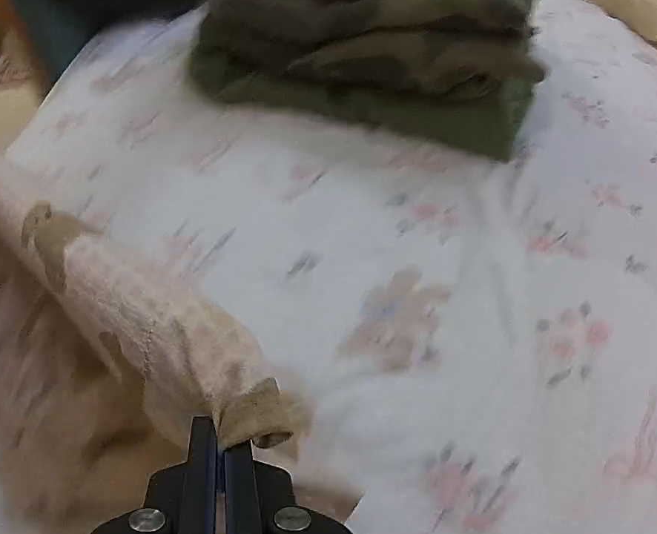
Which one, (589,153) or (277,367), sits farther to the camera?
(589,153)

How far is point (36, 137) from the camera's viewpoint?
0.38 m

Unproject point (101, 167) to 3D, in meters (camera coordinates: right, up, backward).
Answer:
(-0.181, 0.086, -0.335)

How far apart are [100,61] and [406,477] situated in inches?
20.18

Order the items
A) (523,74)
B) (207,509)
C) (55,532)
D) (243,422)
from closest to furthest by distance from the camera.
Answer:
(207,509)
(243,422)
(55,532)
(523,74)

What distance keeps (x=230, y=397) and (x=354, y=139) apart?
0.27 metres

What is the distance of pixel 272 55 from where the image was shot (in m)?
0.34

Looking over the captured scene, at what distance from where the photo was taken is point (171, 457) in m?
0.19

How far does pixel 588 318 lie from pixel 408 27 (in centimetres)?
21.6

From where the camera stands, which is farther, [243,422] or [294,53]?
[294,53]

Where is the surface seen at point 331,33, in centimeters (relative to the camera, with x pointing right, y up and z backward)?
(1.0, 17.2, -30.6)

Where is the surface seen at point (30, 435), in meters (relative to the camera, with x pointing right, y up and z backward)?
(-0.162, -0.093, -0.200)

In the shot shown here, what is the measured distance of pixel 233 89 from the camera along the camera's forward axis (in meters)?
0.36

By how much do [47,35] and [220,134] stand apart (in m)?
0.33

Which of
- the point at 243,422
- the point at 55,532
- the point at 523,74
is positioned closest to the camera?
the point at 243,422

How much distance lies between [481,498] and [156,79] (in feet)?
1.47

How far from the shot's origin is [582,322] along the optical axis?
9.22 inches

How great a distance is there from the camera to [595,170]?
31.2 cm

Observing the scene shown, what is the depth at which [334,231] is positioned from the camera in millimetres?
284

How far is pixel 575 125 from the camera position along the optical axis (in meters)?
0.35

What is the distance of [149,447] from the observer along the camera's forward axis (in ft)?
0.64

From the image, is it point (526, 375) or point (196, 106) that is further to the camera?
point (196, 106)

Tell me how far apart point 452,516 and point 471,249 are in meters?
0.15
